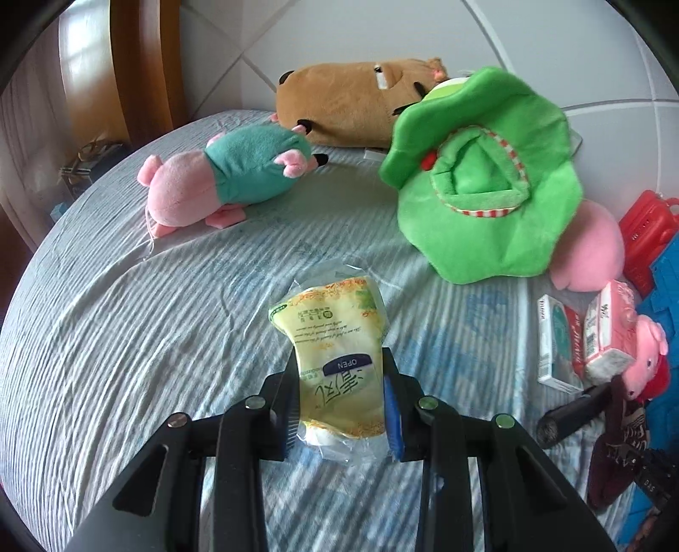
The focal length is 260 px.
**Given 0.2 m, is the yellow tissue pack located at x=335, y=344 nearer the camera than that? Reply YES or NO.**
YES

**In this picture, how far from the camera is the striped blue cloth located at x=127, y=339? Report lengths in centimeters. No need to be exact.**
17

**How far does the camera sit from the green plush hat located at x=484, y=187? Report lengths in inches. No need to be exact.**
8

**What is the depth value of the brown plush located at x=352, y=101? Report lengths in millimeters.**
270

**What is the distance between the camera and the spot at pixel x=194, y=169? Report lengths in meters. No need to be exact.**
0.19

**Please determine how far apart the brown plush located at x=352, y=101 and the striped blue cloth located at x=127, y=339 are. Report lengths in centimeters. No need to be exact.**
36

